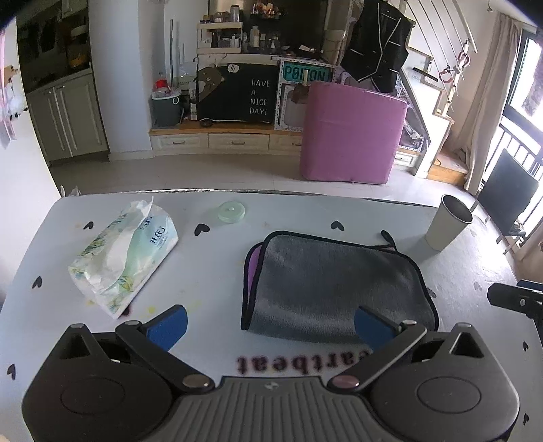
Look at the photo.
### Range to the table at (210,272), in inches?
About 15.6 in.

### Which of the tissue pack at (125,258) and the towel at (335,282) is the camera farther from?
The towel.

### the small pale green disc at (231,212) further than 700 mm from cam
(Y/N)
N.

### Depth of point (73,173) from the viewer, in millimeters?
About 1751 mm.

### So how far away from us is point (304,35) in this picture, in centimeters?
About 152.9 cm.

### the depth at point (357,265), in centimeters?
About 41.9 cm.

